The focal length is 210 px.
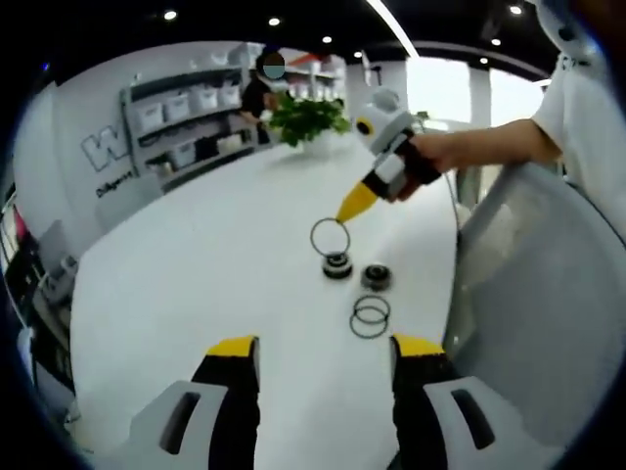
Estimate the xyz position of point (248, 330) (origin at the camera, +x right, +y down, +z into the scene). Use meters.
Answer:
(-0.086, 0.108, 0.226)

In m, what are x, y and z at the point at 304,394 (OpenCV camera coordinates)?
(-0.015, 0.146, 0.160)

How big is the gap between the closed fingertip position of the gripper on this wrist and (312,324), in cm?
12.0

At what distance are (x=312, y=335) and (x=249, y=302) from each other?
0.332 ft

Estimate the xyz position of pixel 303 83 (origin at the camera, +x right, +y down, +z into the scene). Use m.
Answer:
(-0.279, -2.711, 2.838)

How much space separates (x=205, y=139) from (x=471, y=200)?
8.462ft

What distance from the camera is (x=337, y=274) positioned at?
0.901ft

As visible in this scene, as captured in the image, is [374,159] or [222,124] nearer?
[374,159]

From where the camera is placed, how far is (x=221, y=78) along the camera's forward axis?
186.2 centimetres

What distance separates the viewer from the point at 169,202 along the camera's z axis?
70.3 cm

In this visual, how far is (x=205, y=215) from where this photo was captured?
0.515 metres

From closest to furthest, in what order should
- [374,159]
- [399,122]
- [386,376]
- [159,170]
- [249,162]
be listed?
[386,376] → [399,122] → [374,159] → [249,162] → [159,170]

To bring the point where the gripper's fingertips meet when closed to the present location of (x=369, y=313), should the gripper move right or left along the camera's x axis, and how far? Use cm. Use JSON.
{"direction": "right", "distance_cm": 5.5}

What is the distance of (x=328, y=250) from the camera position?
0.339 m

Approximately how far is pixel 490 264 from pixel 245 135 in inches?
119.16

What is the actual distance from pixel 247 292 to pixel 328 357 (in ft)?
0.488

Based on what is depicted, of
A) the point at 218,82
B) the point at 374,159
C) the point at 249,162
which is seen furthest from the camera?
the point at 218,82

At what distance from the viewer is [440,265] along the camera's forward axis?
0.279 m

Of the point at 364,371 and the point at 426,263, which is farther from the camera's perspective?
the point at 426,263

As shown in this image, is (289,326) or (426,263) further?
(426,263)

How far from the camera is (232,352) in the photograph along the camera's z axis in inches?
3.34

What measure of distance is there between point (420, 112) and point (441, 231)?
4.056 meters

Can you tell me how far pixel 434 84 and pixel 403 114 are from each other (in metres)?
4.795

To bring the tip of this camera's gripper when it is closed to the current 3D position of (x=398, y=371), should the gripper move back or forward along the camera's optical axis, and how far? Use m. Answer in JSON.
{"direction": "back", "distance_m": 0.043}

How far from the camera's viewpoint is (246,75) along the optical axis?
70.85 inches

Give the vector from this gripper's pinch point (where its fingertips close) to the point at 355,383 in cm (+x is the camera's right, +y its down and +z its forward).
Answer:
(3.1, 7.8, 4.9)

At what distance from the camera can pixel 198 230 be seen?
0.452m
